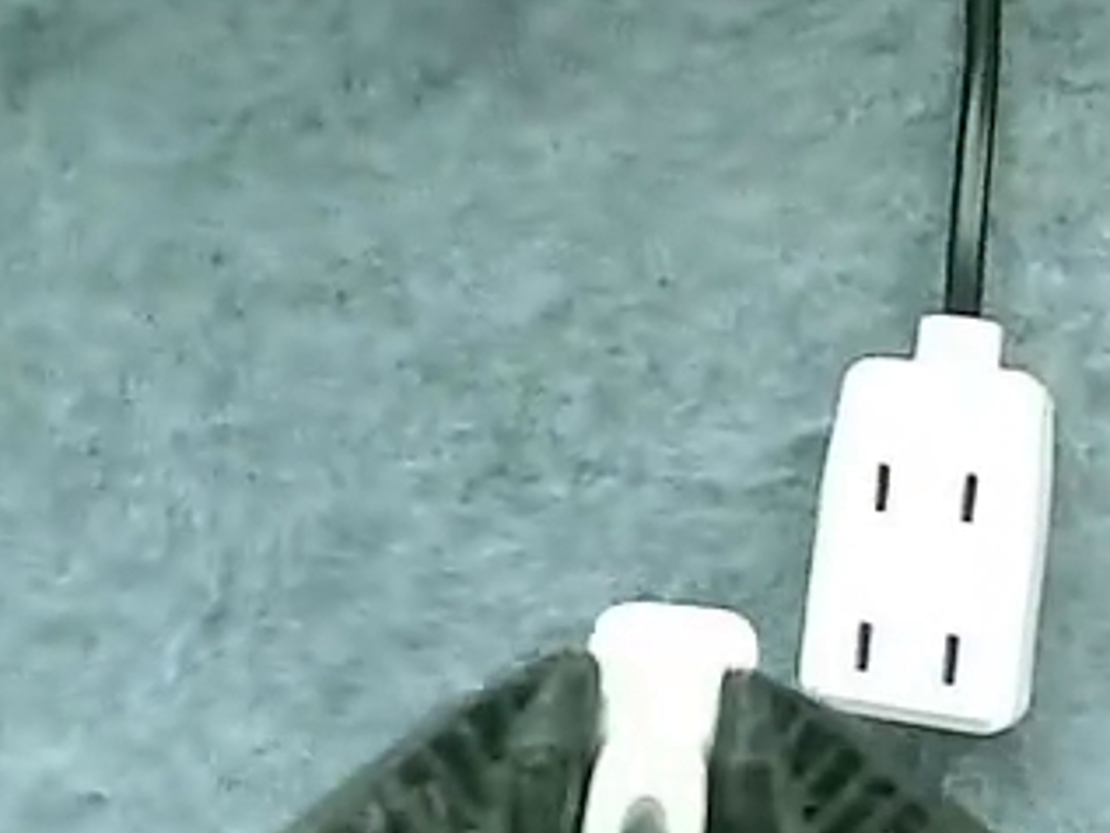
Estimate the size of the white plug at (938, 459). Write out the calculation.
Real size ≈ 5.6 cm
Edges: (911, 724), (954, 316)
Size in pixels = √((954 − 911)² + (724 − 316)²) = 410 px
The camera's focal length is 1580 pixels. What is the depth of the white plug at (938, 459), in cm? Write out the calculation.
Distance = focal length × real size / size in pixels = 1580 × 5.6 / 410 = 21.6 cm
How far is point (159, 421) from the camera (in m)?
0.27
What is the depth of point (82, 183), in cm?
28.6
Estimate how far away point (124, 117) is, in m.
0.29
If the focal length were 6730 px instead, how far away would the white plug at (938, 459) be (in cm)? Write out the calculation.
Distance = focal length × real size / size in pixels = 6730 × 5.6 / 410 = 91.9 cm
